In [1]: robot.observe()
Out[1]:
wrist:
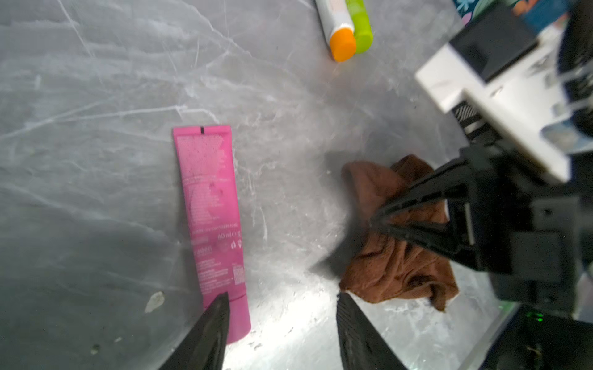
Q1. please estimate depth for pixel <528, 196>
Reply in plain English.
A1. 99 mm.

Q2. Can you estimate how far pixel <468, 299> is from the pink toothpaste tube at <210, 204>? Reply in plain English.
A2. I'd say 314 mm.

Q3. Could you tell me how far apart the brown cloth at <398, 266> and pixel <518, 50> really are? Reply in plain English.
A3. Around 151 mm, point to point.

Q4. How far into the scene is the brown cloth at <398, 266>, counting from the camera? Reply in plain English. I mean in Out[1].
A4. Depth: 179 mm.

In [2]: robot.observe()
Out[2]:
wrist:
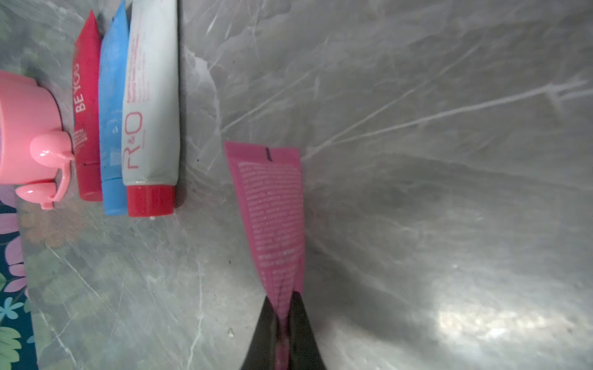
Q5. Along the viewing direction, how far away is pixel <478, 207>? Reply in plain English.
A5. I'd estimate 83 mm.

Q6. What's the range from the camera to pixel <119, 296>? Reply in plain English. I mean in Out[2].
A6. That's 194 mm.

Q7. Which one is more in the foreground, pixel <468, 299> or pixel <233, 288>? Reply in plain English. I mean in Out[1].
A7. Pixel <233, 288>.

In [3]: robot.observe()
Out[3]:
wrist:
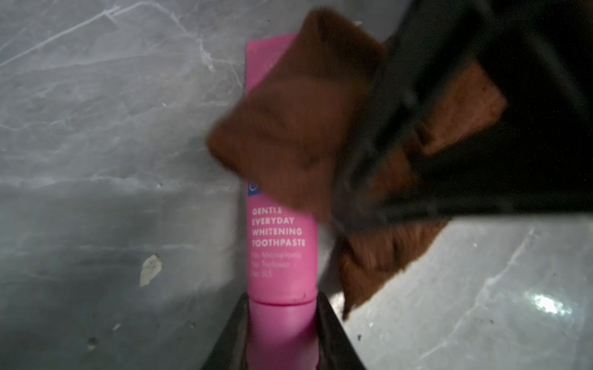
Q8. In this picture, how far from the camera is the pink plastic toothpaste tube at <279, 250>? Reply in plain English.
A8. 83 mm, roughly.

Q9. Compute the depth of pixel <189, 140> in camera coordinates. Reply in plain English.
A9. 111 mm from the camera.

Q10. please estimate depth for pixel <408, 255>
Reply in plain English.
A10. I'd say 95 mm.

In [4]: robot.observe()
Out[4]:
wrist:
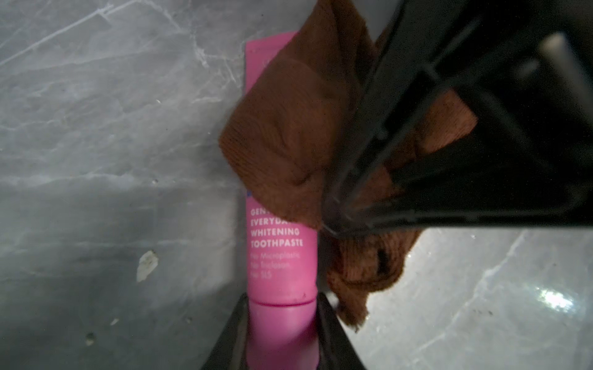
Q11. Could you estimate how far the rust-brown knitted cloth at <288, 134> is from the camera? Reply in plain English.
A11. 84 mm or so.

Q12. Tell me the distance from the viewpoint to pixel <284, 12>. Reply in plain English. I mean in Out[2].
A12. It's roughly 112 mm from the lens.

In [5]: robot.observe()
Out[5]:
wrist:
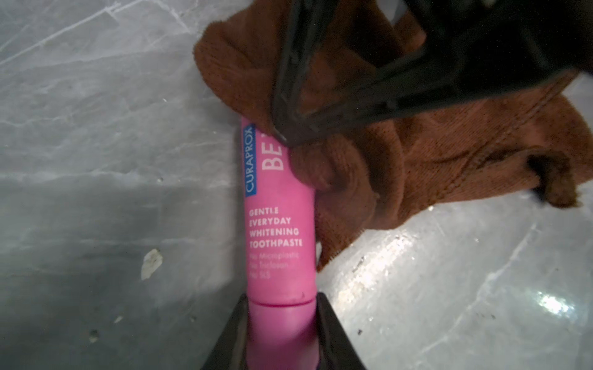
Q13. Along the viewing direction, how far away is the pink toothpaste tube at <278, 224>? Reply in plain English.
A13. It's about 85 mm away.

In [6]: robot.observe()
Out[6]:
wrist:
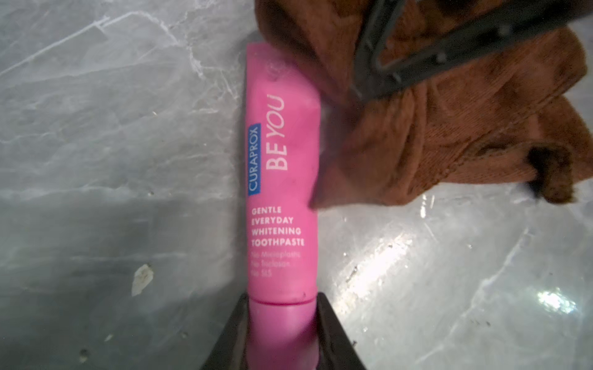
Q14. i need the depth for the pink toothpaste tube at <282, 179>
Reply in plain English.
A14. I'd estimate 88 mm.

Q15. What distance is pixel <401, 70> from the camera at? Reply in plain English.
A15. Looks like 78 mm.

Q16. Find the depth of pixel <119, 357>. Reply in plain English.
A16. The depth is 91 mm.

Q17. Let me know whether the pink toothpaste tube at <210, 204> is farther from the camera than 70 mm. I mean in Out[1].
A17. yes

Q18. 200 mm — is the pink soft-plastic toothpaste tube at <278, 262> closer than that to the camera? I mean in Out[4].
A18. yes

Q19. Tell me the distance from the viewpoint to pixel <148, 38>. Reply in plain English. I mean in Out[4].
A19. About 119 mm.

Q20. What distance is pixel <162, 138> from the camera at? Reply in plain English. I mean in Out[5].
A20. Roughly 109 mm.

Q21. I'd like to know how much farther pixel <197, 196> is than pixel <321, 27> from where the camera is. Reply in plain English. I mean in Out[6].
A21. Pixel <197, 196> sits 24 mm further back.

